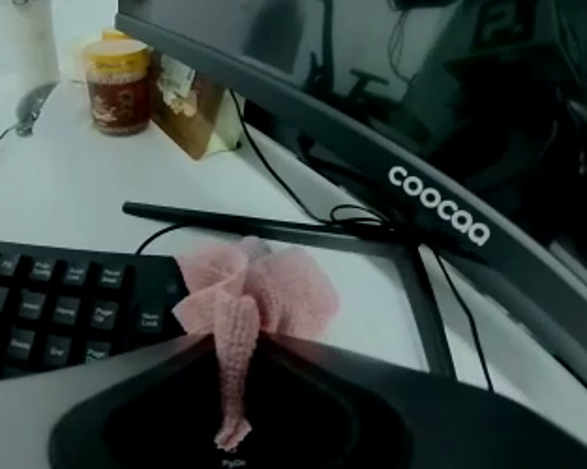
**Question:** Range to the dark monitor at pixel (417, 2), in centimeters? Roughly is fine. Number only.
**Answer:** 8

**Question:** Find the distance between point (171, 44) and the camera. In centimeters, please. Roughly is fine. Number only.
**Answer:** 16

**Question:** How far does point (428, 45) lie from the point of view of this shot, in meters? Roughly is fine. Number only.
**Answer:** 0.08

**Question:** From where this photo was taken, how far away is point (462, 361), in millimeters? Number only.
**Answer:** 191

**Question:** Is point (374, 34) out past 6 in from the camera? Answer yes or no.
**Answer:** no

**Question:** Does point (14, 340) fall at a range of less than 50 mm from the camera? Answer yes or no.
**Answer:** no

